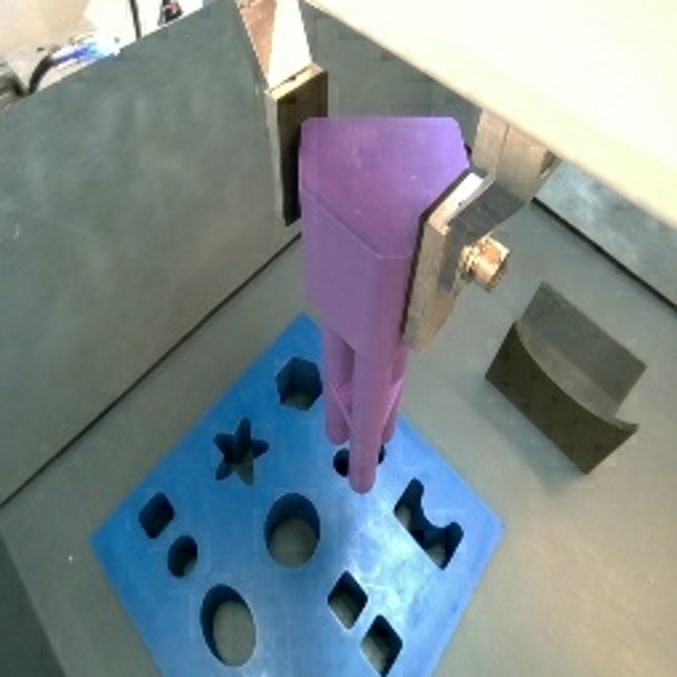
Tell me the distance from the viewpoint to the blue block at [267, 545]. In centimetres, please. Leave out the unit. -> 32.9
How far is the blue block at [267, 545] away from the point at [41, 601]? In centimetres, please. Leave out the unit. -> 18.6
Tell me the distance between the camera and the point at [505, 574]. In centimetres, please. Leave out the unit. -> 36.2
Along the viewing direction, how far away is the point at [513, 483]? In centimetres, please. Leave out the unit. -> 39.8
Based on this photo, what's the distance between the point at [529, 313] and the point at [331, 411]? In centimetres, please. Leave out the unit. -> 31.6
is the point at [537, 209] further away than 100 cm from cam -> No.
